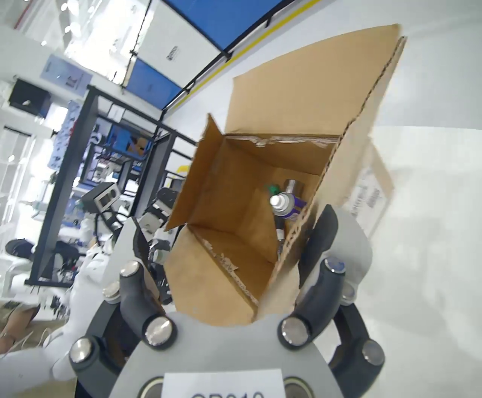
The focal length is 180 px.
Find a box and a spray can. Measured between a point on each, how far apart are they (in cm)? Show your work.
Box: pixel (302, 114), depth ≈ 25.4 cm
Spray can: pixel (287, 206), depth ≈ 29.6 cm
Gap in the image plane ≈ 13.6 cm
Depth gap = 29.6 − 25.4 = 4.2 cm
Distance = √(gap in the image plane² + depth gap²) = √(13.6² + 4.2²) = 14.2 cm
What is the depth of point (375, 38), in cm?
17.8
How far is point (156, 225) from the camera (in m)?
0.375
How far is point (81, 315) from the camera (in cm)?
40.1
